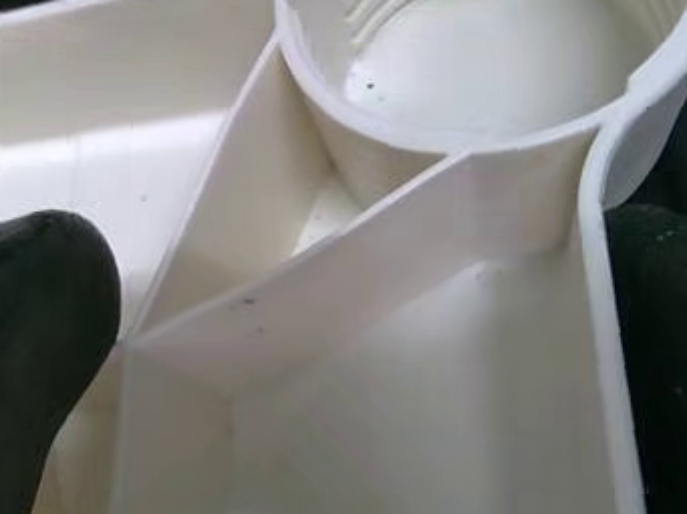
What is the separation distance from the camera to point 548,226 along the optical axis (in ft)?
0.330

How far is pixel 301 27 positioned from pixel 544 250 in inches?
1.71

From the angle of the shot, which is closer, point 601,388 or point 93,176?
point 601,388

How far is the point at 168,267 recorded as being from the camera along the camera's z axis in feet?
0.335

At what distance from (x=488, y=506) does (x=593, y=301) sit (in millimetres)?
31

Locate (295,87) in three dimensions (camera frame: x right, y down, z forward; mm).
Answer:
(-7, -23, 112)

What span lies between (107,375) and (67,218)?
22 mm

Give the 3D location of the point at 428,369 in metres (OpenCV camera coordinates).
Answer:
(0.011, 0.014, 0.108)

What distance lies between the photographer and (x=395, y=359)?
4.31 inches

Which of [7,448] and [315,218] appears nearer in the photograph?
[7,448]

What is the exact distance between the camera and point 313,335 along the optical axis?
0.108 meters

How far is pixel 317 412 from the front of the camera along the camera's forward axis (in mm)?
110

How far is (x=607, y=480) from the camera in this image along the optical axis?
92 millimetres

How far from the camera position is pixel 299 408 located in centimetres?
11.0

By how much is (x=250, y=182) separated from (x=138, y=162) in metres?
0.033

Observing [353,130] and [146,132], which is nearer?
[353,130]

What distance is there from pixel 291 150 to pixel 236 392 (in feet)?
0.112

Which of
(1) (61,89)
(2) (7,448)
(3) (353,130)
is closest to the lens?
(2) (7,448)

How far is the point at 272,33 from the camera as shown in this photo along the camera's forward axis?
119 millimetres

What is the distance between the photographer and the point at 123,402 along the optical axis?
0.317 ft

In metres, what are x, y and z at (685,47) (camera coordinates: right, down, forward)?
(0.036, -0.022, 0.089)

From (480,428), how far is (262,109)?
0.050m

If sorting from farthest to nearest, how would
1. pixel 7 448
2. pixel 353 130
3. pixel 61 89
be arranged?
1. pixel 61 89
2. pixel 353 130
3. pixel 7 448
